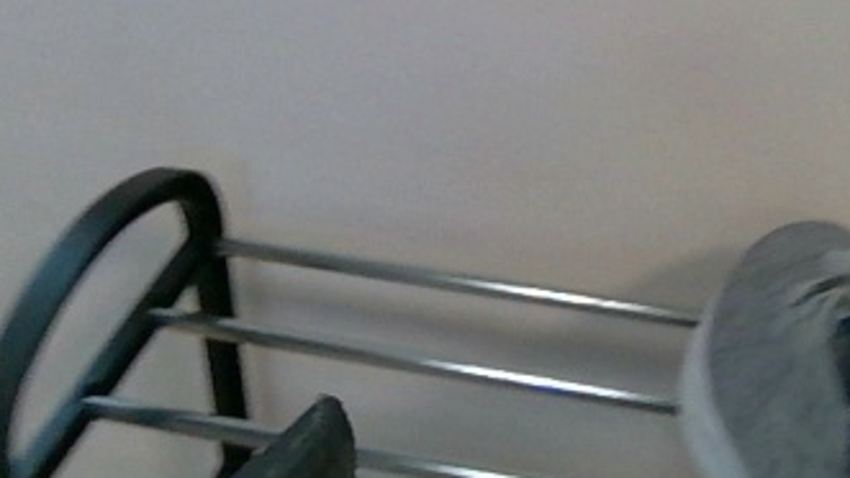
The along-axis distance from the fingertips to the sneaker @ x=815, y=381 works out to 17.9 centimeters.
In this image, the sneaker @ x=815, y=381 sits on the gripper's right.
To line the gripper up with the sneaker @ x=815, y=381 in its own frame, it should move 7.6 centimeters right and 14.0 centimeters down.
